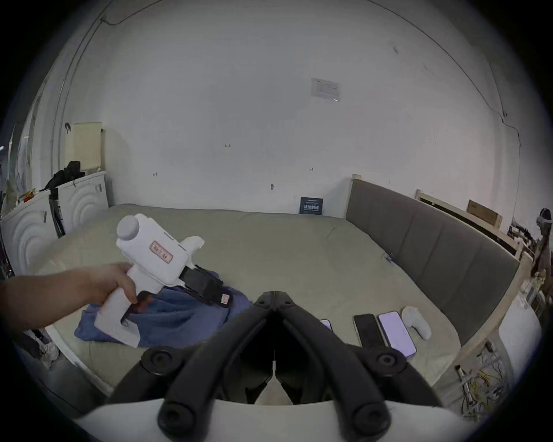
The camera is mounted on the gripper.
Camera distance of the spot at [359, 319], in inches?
14.6 inches
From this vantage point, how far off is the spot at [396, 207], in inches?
24.8 inches
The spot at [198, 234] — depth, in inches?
29.8 inches
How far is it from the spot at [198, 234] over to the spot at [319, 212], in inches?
34.8 inches
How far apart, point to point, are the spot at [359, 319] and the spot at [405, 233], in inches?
16.8 inches
